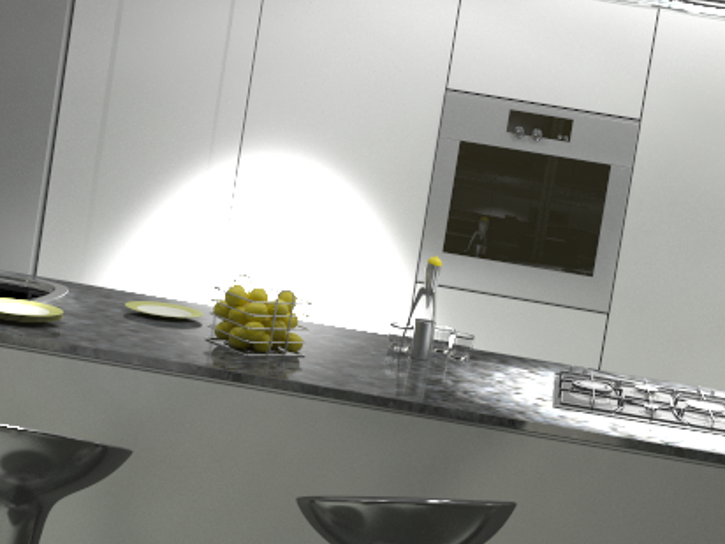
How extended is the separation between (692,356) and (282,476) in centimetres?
221

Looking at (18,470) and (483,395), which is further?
(483,395)

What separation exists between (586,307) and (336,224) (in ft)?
3.10

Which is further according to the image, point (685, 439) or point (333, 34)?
point (333, 34)

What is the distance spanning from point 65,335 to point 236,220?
182 cm

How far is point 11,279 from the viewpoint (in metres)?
4.67

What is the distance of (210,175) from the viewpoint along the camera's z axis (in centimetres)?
568

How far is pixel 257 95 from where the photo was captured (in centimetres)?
562

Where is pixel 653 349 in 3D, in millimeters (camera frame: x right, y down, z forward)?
(1040, 277, 5529)

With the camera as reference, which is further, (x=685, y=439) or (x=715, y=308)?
(x=715, y=308)

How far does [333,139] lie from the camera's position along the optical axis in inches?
221

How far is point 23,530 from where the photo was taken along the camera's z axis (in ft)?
11.1

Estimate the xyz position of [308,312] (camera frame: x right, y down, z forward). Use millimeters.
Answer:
(-190, 144, 5683)

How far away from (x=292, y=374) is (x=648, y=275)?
2054 millimetres

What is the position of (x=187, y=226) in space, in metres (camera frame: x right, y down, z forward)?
(-0.63, -0.17, 5.71)

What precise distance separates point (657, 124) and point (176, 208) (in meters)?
1.75

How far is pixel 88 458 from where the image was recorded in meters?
3.26

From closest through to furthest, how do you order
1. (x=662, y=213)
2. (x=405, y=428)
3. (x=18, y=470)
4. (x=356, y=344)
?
(x=18, y=470) < (x=405, y=428) < (x=356, y=344) < (x=662, y=213)

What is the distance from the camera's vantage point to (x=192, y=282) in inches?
225

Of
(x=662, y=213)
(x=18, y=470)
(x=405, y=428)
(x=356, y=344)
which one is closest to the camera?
(x=18, y=470)

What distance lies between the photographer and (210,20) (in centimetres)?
562

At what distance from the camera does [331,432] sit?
3761 millimetres

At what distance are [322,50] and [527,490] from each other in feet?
7.67
